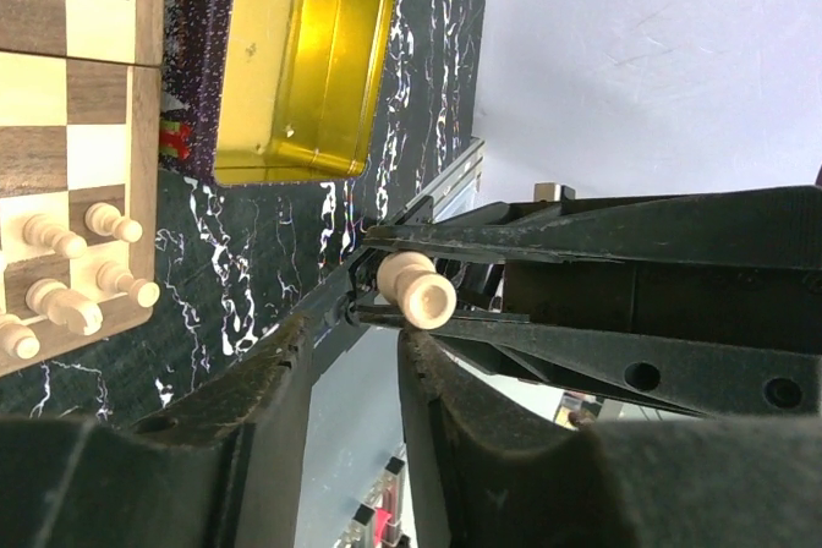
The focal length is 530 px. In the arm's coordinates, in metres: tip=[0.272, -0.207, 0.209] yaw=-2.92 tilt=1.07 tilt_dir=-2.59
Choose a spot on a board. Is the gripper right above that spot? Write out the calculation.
Board: at (1, 137)
Where the gripper would land: (6, 188)
Error right in the image ≈ 0.006 m
Error up in the image ≈ 0.021 m
Image right, in the arm's axes = (cos(yaw), sin(yaw)) = (cos(-2.92), sin(-2.92)) = (-0.976, -0.220)
Image up, in the arm's axes = (-sin(yaw), cos(yaw)) = (0.220, -0.976)
Move = error right × image right + error up × image up = 0.006 × (-0.976, -0.220) + 0.021 × (0.220, -0.976) = (-0.001, -0.022) m
Target = tip + move = (0.272, -0.207) + (-0.001, -0.022) = (0.271, -0.229) m
Distance to move = √((-0.001)² + (-0.022)²) = 0.022 m
Lined up (within 0.02 m)? 0.022 ≥ 0.02, so no
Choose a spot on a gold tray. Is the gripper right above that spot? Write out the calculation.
Gold tray: at (311, 15)
Where the gripper would land: (6, 188)
Error right in the image ≈ 0.248 m
Error up in the image ≈ 0.032 m
Image right, in the arm's axes = (cos(yaw), sin(yaw)) = (cos(-2.92), sin(-2.92)) = (-0.976, -0.220)
Image up, in the arm's axes = (-sin(yaw), cos(yaw)) = (0.220, -0.976)
Move = error right × image right + error up × image up = 0.248 × (-0.976, -0.220) + 0.032 × (0.220, -0.976) = (-0.235, -0.086) m
Target = tip + move = (0.272, -0.207) + (-0.235, -0.086) = (0.037, -0.293) m
Distance to move = √((-0.235)² + (-0.086)²) = 0.250 m
Lined up (within 0.02 m)? 0.250 ≥ 0.02, so no
